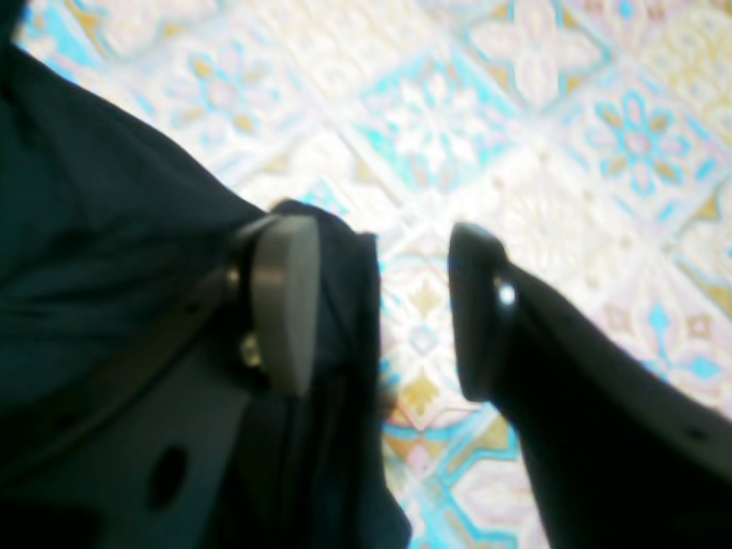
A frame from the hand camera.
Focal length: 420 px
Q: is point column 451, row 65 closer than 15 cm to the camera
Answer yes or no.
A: No.
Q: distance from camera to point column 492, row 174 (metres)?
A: 0.237
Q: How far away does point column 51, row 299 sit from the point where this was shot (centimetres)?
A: 18.0
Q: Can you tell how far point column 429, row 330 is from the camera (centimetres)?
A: 20.8
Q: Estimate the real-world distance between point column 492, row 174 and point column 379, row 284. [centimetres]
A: 9.4
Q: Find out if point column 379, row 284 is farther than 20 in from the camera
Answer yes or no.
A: No.
